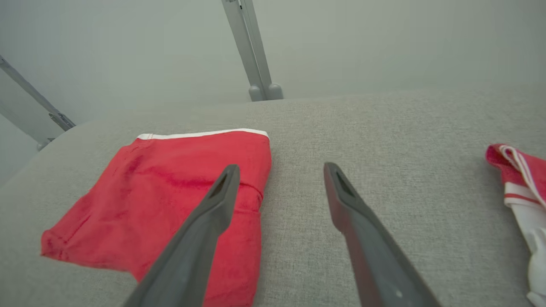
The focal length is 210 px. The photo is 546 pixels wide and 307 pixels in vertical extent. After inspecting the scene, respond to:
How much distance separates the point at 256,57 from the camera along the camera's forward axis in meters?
0.601

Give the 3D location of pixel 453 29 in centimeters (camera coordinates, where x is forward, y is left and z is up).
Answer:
(45.0, -40.5, 27.6)

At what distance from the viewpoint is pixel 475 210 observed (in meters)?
0.169

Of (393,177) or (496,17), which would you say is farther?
(496,17)

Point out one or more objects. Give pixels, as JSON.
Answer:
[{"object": "striped garment", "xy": [521, 179]}]

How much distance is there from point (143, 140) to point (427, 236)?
0.979ft

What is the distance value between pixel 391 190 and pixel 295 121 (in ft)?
0.516

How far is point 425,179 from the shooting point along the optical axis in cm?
19.8

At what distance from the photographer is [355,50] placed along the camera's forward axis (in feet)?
1.745

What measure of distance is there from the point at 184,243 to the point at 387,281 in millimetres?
60

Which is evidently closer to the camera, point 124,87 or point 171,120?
point 171,120

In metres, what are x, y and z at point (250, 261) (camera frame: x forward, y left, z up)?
(0.154, 0.016, -0.080)

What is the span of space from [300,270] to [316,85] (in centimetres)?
55.5

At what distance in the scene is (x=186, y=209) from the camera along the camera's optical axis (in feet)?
0.594

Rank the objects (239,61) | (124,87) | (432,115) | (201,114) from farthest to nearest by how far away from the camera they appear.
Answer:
(124,87)
(239,61)
(201,114)
(432,115)

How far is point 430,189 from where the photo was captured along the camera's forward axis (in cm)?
19.0

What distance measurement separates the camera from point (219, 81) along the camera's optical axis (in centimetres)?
68.3

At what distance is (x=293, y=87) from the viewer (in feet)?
2.122
